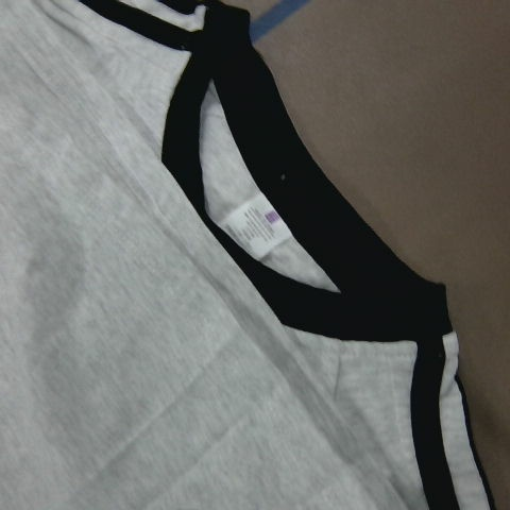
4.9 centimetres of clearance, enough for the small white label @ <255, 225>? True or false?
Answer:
true
